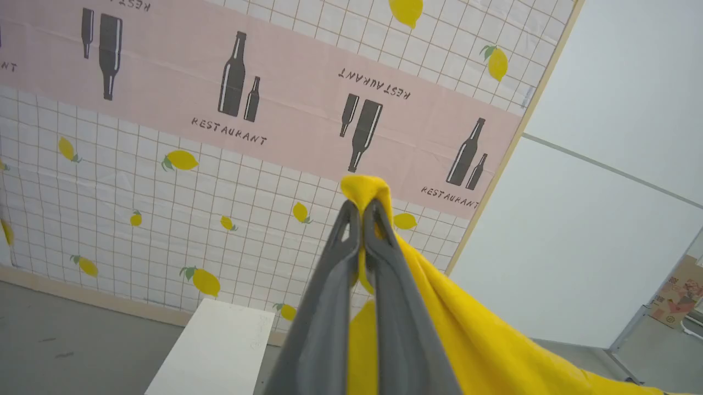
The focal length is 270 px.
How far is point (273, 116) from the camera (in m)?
0.632
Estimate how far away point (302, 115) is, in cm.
63.8
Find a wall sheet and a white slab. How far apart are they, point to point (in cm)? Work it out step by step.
Wall sheet: pixel (165, 137), depth ≈ 63.1 cm
White slab: pixel (219, 345), depth ≈ 69.0 cm
Offset across the image ≈ 54.3 cm
Depth offset = 69.0 - 63.1 = 5.9 cm
Distance = sqrt(offset across the image^2 + depth offset^2) = sqrt(54.3^2 + 5.9^2) = 54.6 cm
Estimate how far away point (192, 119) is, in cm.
62.0
